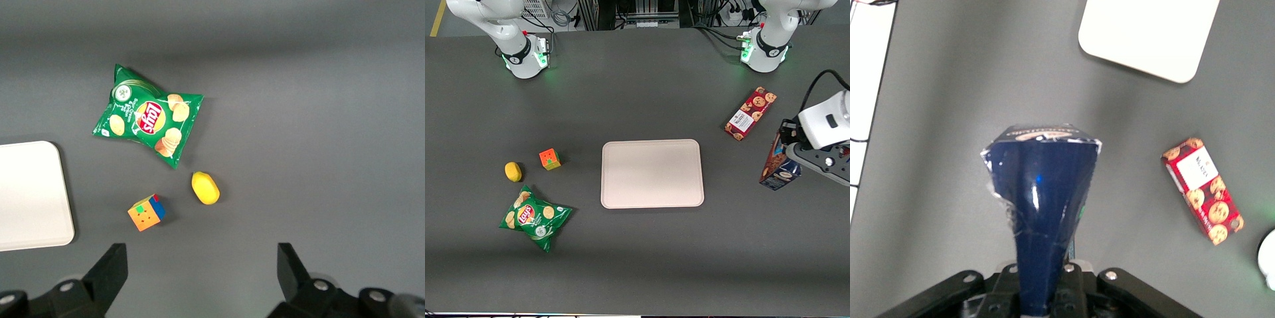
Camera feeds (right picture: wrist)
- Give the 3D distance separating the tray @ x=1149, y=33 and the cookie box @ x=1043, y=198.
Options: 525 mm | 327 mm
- 525 mm
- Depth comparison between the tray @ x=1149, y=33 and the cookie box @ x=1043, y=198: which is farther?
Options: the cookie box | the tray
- the tray
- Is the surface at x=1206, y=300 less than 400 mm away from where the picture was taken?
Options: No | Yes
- No
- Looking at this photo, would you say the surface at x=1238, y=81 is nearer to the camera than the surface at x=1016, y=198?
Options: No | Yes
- No
